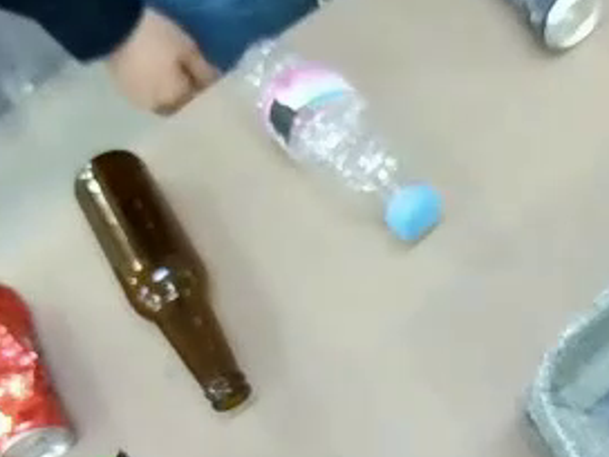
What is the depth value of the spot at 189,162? Roughly 57.3 centimeters from the viewpoint.
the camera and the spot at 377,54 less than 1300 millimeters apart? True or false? True
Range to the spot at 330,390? The spot at 330,390 sits about 47.6 centimeters away.
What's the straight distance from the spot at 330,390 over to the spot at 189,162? roughly 19.9 centimeters
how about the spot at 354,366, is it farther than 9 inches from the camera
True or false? True
